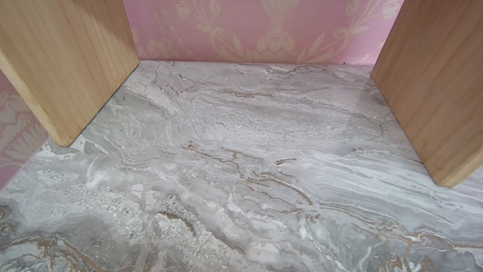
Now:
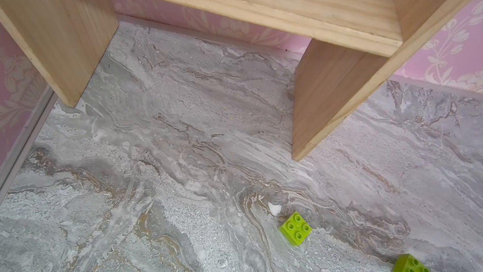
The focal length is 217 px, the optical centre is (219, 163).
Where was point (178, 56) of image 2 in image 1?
[210, 80]
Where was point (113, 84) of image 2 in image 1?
[126, 116]
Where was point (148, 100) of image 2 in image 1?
[173, 127]
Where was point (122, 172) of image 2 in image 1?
[127, 236]
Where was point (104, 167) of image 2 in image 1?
[96, 230]
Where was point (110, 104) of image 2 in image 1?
[120, 137]
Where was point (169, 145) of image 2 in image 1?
[208, 183]
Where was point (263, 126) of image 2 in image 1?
[357, 141]
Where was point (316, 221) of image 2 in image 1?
out of view
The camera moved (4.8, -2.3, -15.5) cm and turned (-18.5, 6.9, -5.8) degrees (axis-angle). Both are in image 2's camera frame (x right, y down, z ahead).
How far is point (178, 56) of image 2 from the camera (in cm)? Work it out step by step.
Match in image 1: (210, 80)
Lens distortion: small, but non-square pixels can throw off triangulation
Depth ≈ 43.2 cm
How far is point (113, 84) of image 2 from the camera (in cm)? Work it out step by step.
Match in image 1: (126, 116)
Lens distortion: small, but non-square pixels can throw off triangulation
Depth ≈ 38.6 cm
